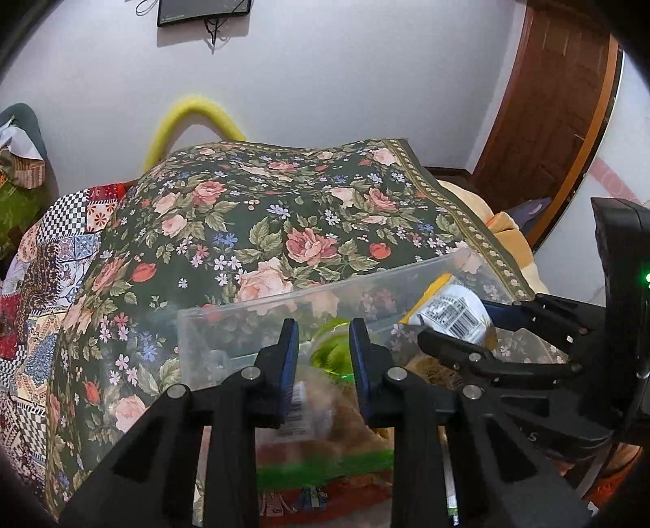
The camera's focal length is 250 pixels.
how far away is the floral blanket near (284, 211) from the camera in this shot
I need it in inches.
around 11.1 in
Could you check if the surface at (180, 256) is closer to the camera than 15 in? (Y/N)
Y
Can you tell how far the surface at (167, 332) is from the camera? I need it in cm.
around 17.9 cm
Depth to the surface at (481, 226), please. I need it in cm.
around 34.1 cm
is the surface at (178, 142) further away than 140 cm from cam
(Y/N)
N
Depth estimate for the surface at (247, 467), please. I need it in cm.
around 4.1 cm
